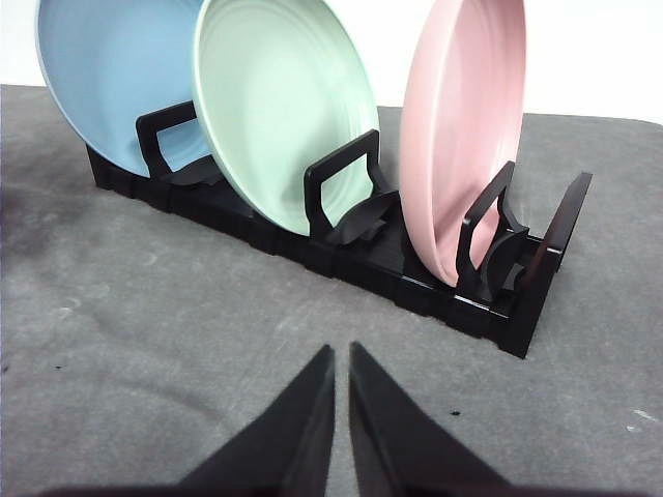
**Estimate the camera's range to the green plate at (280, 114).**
371 mm

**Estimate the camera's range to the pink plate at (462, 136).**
349 mm

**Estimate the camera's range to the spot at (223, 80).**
314 mm

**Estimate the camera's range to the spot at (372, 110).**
417 mm

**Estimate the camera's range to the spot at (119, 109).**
411 mm

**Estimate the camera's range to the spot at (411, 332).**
301 mm

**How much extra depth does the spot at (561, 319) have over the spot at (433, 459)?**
245 mm

